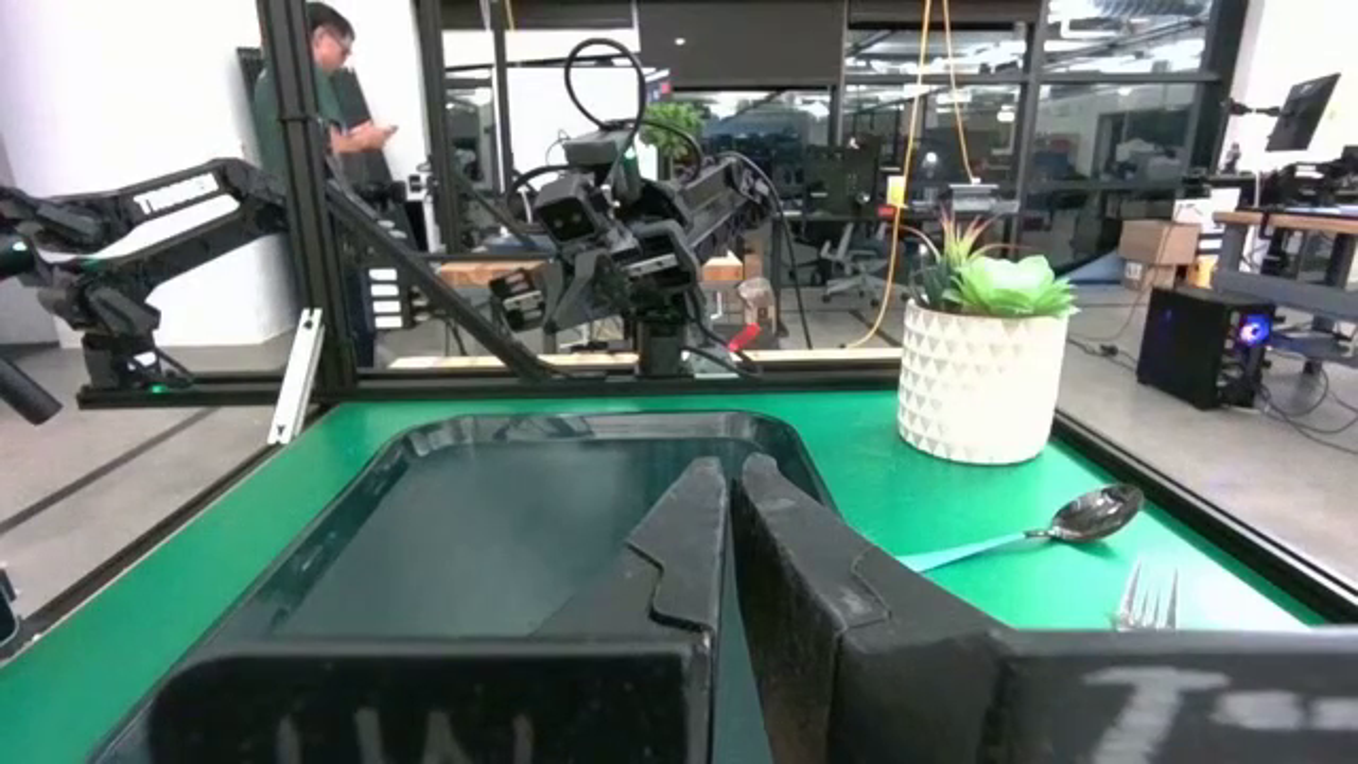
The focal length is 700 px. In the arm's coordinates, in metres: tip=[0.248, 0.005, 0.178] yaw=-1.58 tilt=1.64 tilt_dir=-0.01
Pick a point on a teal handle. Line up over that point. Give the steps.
Teal handle: pixel (945, 554)
Going straight down, the gripper lands: below the picture
Gap right in the picture ≈ 0.172 m
Gap up in the picture ≈ 0.313 m
Picture right, in the arm's axes = (cos(yaw), sin(yaw)) = (cos(-1.58), sin(-1.58)) = (-0.009, -1.000)
Picture up, in the arm's axes = (-sin(yaw), cos(yaw)) = (1.000, -0.009)
Move = gap right × picture right + gap up × picture up = 0.172 × (-0.009, -1.000) + 0.313 × (1.000, -0.009) = (0.311, -0.175) m
Goal = tip + move = (0.248, 0.005) + (0.311, -0.175) = (0.559, -0.170) m
Distance to move = √(0.311² + (-0.175)²) = 0.357 m
Lined up before moving (within 0.02 m)? 0.357 ≥ 0.02, so no
